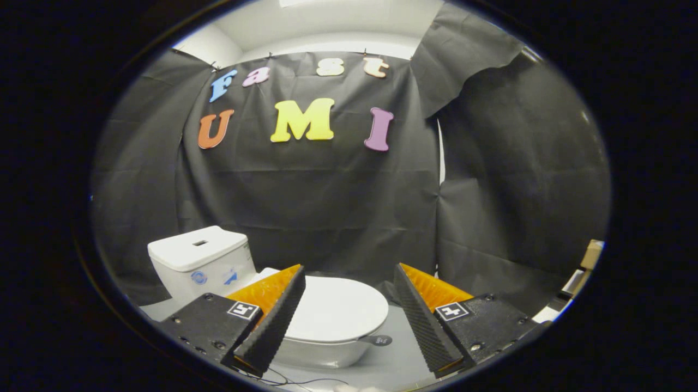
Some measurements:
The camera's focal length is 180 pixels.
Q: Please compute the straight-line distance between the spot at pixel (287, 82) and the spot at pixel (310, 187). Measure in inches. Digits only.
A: 34.6
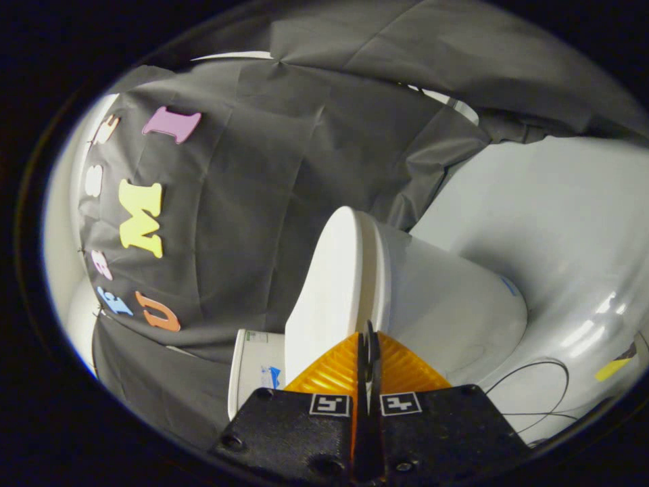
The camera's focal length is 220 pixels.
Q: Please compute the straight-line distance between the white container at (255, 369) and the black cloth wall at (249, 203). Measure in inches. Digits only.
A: 27.9
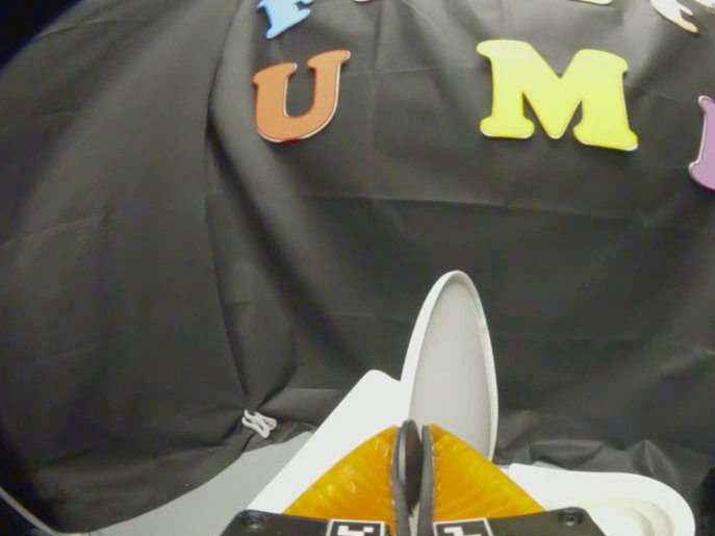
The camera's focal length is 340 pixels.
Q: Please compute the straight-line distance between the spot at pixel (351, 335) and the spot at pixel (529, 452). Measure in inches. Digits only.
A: 32.4
